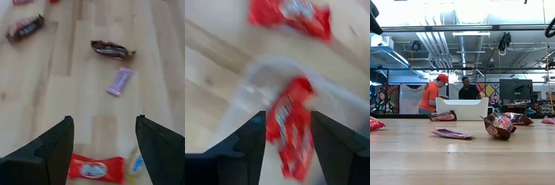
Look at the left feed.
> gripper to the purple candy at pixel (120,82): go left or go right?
I'd say right.
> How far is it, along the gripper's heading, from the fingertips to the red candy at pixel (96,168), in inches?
3.4 in forward.
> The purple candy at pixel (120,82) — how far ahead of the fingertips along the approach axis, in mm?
199 mm or so.
